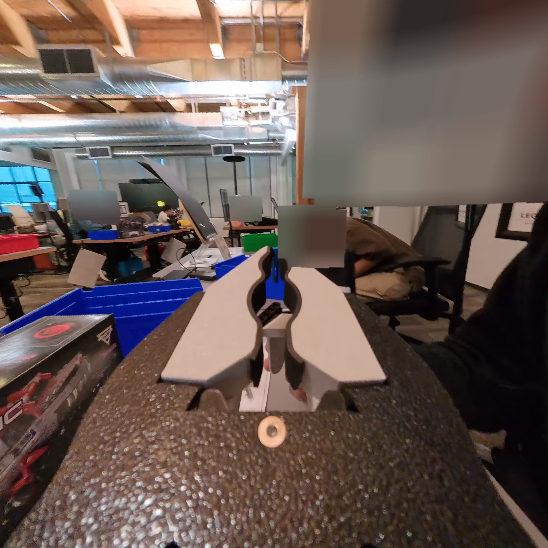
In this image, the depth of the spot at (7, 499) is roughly 180mm.
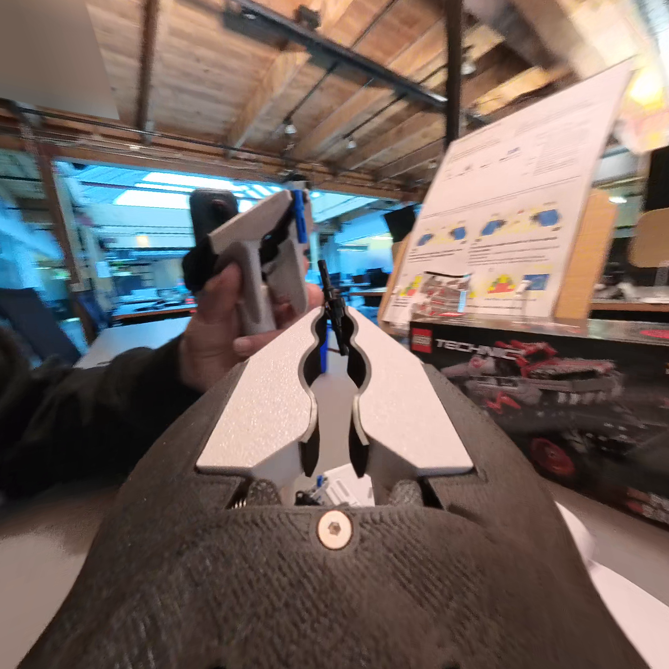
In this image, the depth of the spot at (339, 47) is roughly 2665mm.
